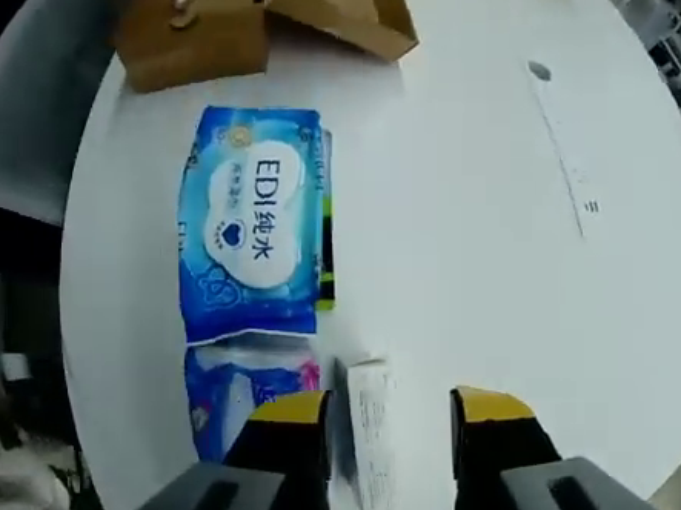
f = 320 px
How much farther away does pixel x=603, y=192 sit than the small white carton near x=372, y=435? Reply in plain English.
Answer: Just about 5.1 in.
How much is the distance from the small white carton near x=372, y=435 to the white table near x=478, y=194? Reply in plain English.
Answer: Best guess: 9.2 in.
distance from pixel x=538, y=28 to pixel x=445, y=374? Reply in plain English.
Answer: The distance is about 22.1 in.
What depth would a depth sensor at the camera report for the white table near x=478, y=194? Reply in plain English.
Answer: It's about 11.4 in away.
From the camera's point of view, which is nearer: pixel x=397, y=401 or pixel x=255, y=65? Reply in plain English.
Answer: That would be pixel x=397, y=401.
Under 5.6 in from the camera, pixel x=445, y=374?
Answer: No
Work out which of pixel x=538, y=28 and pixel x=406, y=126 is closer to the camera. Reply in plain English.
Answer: The closer one is pixel x=406, y=126.
